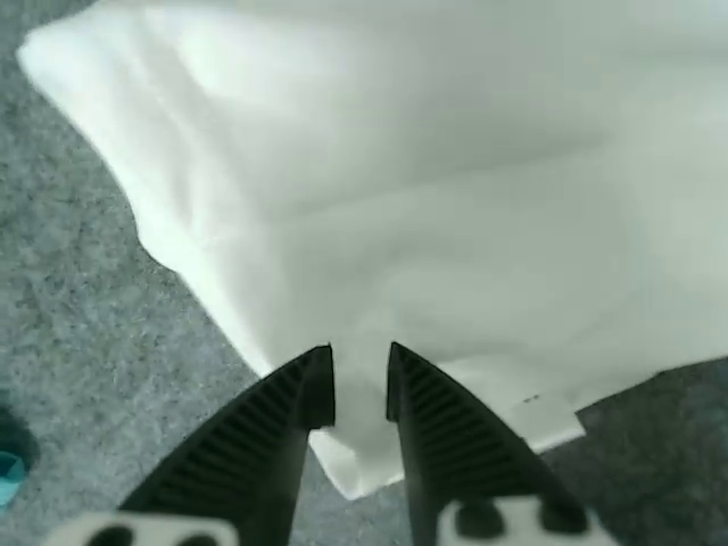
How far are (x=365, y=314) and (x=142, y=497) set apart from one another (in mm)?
79

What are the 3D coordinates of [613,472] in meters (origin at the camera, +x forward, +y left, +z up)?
(0.155, -0.076, -0.060)

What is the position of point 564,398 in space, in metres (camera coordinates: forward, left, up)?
(0.150, -0.059, -0.036)

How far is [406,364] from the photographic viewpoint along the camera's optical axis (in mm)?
119

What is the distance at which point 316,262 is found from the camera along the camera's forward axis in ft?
0.474

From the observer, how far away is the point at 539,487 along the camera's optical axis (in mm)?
81

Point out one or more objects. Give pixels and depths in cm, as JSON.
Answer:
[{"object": "white cloth", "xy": [456, 205], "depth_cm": 13.9}]

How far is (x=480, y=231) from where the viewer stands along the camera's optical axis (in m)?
0.140

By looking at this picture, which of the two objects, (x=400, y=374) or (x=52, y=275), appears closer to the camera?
(x=400, y=374)

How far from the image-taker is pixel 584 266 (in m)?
0.142

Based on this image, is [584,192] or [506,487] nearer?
[506,487]

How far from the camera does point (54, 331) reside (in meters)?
0.155

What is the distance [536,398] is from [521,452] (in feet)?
0.214

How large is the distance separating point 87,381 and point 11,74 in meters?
0.090

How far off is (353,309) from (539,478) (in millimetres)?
74

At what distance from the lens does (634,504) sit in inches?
6.20

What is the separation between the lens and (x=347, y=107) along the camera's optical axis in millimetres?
135

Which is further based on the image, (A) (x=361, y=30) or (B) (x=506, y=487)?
(A) (x=361, y=30)
